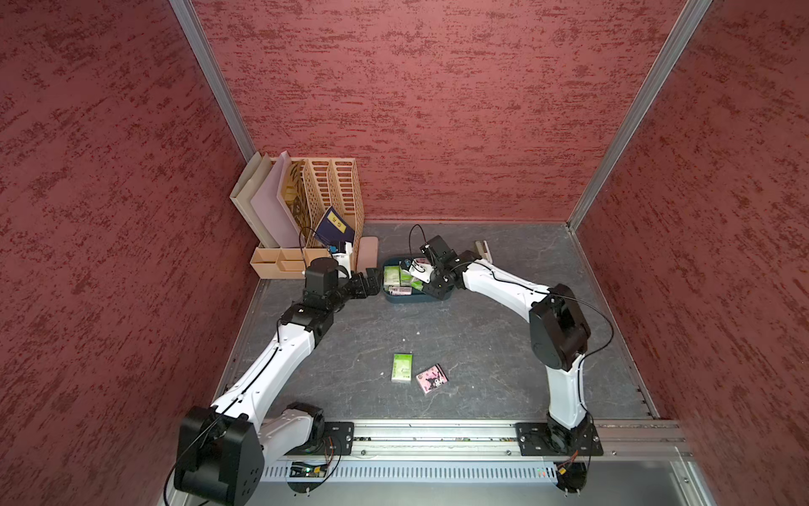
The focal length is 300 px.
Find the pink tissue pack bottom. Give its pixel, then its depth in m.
(435, 376), 0.827 m
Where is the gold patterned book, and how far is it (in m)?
(293, 195), 1.018 m
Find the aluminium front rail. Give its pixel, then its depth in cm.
(643, 437), 77.5 cm
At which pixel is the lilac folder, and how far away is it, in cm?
(266, 201), 92.0 cm
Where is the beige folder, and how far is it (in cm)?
(247, 187), 90.4 cm
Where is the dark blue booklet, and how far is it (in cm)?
(332, 229), 106.8 cm
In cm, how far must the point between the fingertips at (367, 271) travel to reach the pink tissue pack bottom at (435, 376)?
33.8
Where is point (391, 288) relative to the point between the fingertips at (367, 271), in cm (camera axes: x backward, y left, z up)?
-14.7, -5.4, -6.3
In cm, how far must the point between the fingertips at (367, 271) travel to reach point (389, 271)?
17.7
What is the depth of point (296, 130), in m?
0.97
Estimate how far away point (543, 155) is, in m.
1.04
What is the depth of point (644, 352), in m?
0.89
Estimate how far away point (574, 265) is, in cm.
110.9
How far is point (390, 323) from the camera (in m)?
0.95
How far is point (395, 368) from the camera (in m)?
0.84
